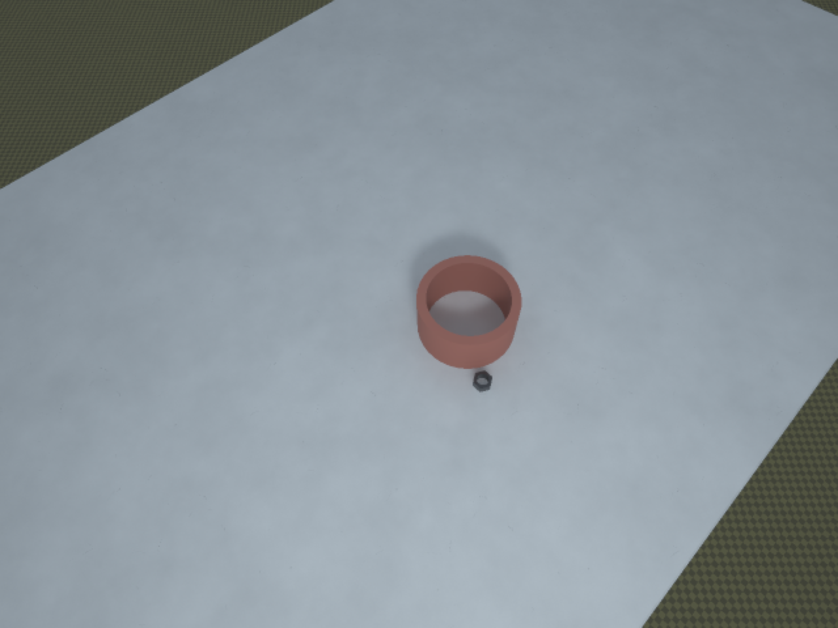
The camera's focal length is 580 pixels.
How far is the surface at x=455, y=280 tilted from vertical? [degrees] About 0 deg.
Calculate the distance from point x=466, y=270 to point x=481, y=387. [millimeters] About 111 millimetres.
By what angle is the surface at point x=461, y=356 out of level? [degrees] About 90 deg.
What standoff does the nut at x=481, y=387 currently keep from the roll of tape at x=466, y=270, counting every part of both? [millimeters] About 7 millimetres.
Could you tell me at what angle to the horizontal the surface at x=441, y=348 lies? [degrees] About 90 deg.
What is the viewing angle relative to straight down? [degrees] About 30 deg.
